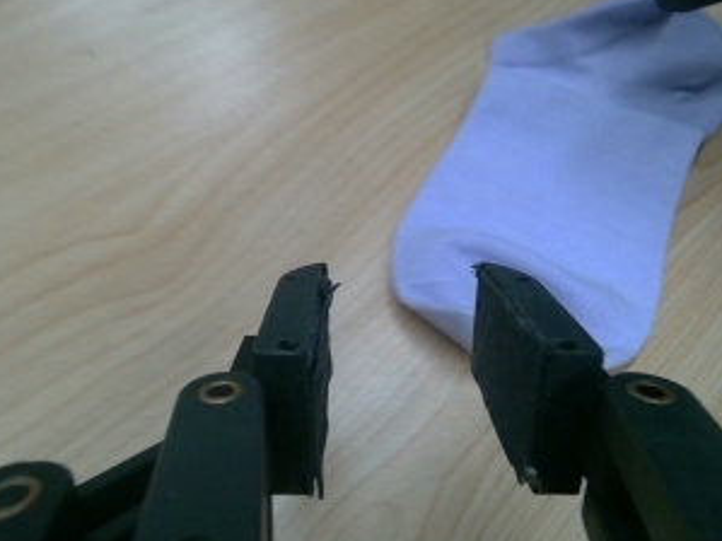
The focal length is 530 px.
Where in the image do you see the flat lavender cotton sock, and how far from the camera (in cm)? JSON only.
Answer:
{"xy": [573, 194], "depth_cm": 18.5}

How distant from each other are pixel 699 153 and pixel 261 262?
0.171 m

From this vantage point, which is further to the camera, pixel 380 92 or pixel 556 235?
pixel 380 92

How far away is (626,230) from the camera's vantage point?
179 mm

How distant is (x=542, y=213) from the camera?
18.0 cm

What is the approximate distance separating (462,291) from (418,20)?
0.152 m

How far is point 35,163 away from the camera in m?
0.187

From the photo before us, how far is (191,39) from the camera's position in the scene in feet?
0.753

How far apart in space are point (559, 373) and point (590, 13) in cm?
19.4

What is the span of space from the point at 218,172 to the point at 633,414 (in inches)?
6.29

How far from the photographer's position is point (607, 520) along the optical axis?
6.7cm

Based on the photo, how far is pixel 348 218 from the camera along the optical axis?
0.590 feet

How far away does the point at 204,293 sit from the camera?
0.529ft

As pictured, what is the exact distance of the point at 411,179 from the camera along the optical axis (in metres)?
0.190

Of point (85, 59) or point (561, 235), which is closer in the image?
point (561, 235)

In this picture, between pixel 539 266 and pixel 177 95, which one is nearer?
pixel 539 266

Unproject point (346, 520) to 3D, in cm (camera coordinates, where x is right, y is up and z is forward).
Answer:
(-0.4, -6.2, 12.9)

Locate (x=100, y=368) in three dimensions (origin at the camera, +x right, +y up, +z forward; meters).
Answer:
(-0.074, -0.028, 0.147)
